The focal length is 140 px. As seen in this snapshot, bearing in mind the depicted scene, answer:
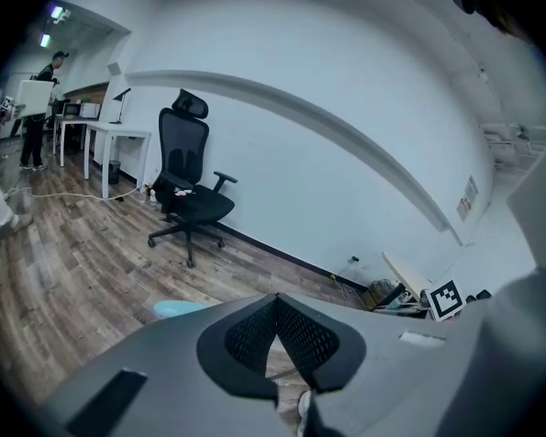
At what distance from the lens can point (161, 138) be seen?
0.721 m

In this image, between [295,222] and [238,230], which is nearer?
[295,222]

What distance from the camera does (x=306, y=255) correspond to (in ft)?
5.130

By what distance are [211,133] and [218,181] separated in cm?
50.3

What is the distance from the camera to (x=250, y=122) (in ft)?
3.728

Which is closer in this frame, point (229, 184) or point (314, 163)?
point (314, 163)

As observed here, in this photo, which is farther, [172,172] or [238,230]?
[238,230]

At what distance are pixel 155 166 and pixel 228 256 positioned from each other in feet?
4.770

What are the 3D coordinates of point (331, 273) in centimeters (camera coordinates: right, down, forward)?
(75.0, 69.7, 161.7)

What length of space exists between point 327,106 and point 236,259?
1.553 m

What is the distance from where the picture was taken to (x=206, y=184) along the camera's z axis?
139.2 centimetres

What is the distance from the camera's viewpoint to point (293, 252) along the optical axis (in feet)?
5.133

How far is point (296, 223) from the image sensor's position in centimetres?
143.5

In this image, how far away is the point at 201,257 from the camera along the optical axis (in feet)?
3.583

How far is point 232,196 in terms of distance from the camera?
55.45 inches

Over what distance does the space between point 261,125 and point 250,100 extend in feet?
0.901

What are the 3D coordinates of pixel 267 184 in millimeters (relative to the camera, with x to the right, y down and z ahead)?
(-54, -334, 1327)
